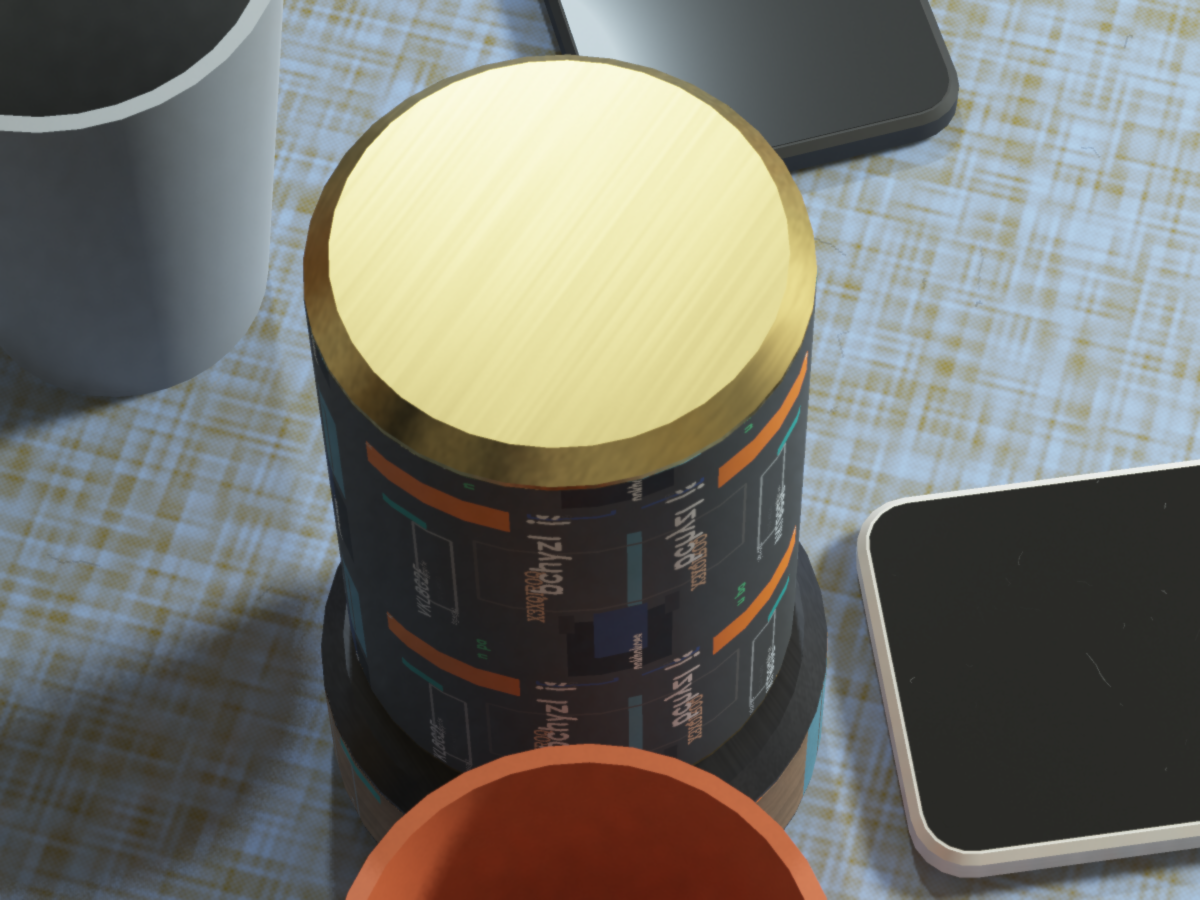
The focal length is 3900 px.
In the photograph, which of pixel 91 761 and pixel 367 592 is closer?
pixel 367 592

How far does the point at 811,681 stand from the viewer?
648mm

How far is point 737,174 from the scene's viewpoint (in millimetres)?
564

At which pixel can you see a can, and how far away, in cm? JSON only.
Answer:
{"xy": [564, 408], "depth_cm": 54.4}

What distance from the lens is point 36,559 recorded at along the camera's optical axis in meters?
0.699

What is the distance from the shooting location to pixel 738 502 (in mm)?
568

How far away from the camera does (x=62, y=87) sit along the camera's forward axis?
720 mm

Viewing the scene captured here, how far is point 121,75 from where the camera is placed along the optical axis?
72.0 cm

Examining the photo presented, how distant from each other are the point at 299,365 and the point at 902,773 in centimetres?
13.8

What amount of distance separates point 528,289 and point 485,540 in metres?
0.037

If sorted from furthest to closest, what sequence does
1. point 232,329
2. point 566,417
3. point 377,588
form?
point 232,329 > point 377,588 > point 566,417

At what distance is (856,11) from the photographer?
748 mm

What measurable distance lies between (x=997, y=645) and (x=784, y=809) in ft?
0.167

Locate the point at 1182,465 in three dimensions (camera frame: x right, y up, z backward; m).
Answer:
(0.104, -0.003, -0.697)

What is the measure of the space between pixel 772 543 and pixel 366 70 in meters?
0.195

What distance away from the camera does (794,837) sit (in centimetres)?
67.0

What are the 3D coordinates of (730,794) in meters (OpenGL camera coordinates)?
(0.019, -0.050, -0.571)

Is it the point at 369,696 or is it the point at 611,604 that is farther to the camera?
the point at 369,696
